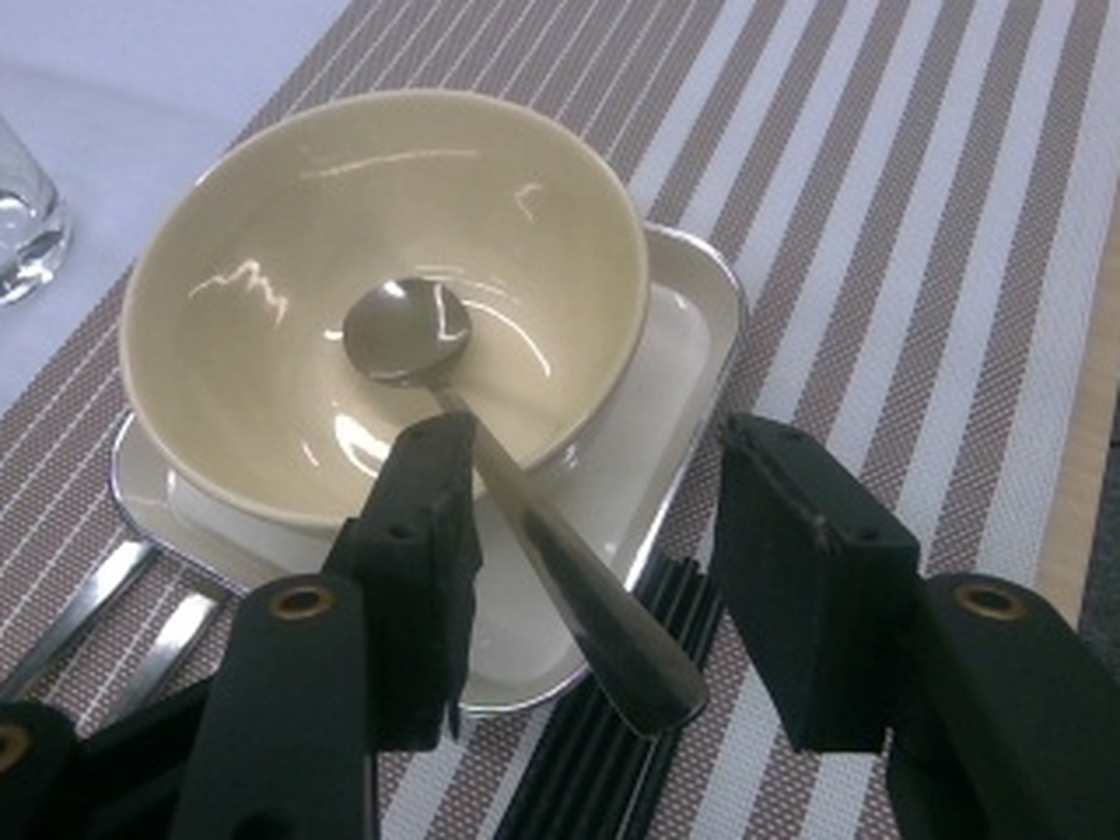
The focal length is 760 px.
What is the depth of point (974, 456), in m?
0.214
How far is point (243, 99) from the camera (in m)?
0.305
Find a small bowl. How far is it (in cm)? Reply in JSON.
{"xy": [285, 243], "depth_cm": 21.0}
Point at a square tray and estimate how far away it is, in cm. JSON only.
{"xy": [673, 397], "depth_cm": 22.6}
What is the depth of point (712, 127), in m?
0.277
